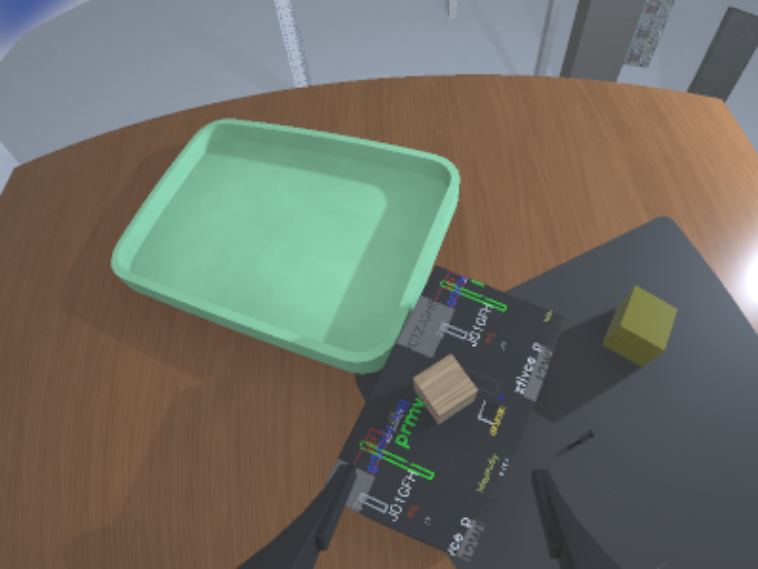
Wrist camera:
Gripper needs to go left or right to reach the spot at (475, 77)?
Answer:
right
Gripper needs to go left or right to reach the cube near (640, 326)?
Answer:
right
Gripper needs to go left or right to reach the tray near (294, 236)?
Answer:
left
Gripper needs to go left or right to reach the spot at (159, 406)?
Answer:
left
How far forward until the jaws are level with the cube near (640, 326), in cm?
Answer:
15.3
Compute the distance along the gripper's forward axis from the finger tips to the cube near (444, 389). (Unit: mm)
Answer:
75
